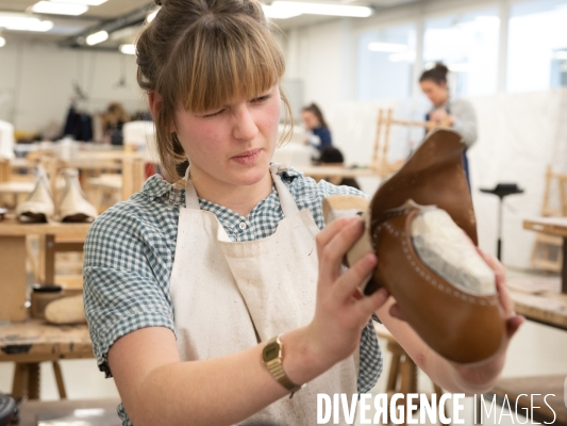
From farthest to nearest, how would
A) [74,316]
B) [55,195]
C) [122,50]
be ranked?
1. [122,50]
2. [55,195]
3. [74,316]

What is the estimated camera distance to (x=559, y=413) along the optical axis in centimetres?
273

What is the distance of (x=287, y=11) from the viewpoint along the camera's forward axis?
1118 cm

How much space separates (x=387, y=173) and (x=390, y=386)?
3652mm

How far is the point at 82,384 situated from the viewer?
421 centimetres

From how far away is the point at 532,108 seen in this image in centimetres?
797

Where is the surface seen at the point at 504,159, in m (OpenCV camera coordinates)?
(2.50, -0.61, 8.44)

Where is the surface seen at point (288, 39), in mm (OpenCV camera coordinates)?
(104, -3378, 14526)

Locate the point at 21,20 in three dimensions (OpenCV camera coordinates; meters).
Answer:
(-4.39, -3.22, 12.42)

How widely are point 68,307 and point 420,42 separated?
31.3ft

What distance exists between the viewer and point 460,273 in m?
0.78

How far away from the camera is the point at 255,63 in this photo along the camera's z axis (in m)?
1.16

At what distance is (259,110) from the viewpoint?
46.3 inches

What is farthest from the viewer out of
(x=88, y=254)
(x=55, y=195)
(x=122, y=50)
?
(x=122, y=50)

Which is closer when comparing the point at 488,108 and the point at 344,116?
the point at 488,108

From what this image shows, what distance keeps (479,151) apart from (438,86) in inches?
123

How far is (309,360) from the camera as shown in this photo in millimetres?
866

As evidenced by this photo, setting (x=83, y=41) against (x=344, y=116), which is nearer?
(x=344, y=116)

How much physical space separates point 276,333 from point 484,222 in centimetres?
781

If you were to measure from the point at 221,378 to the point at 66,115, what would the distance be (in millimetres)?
16379

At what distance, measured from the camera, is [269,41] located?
3.96 feet

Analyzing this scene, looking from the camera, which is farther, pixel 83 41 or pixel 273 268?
pixel 83 41

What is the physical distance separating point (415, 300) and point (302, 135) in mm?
8412
